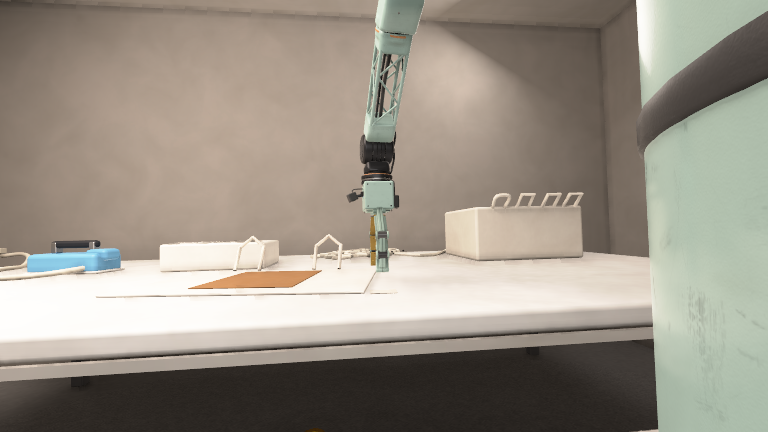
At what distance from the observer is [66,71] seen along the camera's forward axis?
8.106 feet

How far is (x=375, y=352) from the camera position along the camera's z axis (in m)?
0.649

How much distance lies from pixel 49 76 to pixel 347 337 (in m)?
3.139

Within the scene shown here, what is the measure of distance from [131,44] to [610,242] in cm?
397.3

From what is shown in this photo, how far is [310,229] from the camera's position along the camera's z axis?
2.620 metres

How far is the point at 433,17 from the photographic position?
2.750 meters

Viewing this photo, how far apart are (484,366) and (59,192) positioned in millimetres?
3120

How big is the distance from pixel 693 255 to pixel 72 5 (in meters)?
3.644

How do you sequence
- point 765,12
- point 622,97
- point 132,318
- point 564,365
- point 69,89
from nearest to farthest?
point 765,12
point 132,318
point 564,365
point 69,89
point 622,97

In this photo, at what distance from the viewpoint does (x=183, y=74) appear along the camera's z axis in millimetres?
2560

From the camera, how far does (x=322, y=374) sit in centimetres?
221.0

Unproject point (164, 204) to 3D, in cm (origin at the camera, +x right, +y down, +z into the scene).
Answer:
(-156.9, -8.2, 251.0)

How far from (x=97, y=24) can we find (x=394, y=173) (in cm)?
237.4

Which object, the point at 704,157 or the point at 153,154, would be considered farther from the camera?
the point at 153,154

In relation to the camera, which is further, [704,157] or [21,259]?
[21,259]

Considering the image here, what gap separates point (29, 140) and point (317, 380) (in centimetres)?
256.5

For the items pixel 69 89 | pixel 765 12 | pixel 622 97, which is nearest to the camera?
pixel 765 12

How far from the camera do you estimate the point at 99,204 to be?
2.461 m

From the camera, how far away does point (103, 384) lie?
213.8 cm

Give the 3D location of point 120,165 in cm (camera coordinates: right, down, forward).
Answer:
(-186.6, -35.8, 248.7)

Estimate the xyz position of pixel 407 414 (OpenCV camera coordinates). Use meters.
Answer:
(0.114, 0.967, 1.711)

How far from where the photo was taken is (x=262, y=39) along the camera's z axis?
263.5 centimetres

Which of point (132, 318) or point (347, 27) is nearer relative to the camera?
point (132, 318)
